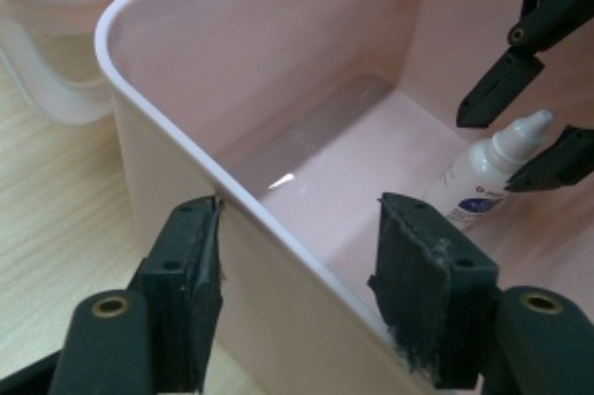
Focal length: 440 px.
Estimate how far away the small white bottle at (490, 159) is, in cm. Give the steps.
Real size ~ 2.4 cm
Edge pixels: (473, 144), (509, 176)
Size in the image = sqrt((509 - 473)**2 + (176 - 144)**2) = 48 px
Depth = focal length * real size / size in the image = 440 * 2.4 / 48 = 22.0 cm
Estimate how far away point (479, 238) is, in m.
0.253
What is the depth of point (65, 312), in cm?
19.4
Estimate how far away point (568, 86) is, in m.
0.227
